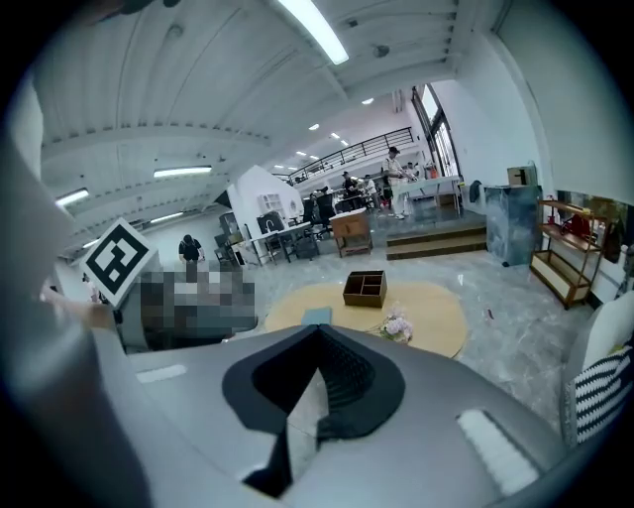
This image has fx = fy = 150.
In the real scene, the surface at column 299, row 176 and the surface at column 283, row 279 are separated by 4.2 meters, point to point.
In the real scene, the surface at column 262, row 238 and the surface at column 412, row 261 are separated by 3.3 meters, point to point.
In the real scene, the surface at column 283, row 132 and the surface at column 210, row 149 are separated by 1.5 meters, point to point.
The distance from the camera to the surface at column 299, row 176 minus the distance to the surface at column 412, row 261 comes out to 3.4 meters.
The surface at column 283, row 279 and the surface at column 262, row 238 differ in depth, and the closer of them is the surface at column 283, row 279.
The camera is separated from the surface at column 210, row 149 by 2.2 meters.
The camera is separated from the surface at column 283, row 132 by 2.6 meters.
